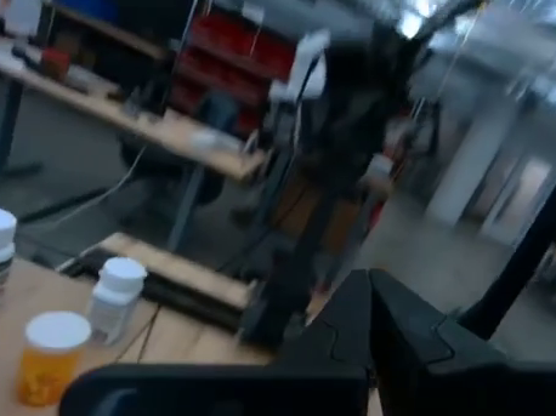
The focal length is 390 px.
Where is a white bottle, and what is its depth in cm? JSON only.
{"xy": [122, 273], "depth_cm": 38.8}
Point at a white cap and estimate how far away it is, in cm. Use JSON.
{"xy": [57, 332], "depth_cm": 31.1}
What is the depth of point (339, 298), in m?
0.08
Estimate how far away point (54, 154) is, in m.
3.19
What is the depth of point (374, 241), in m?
4.51
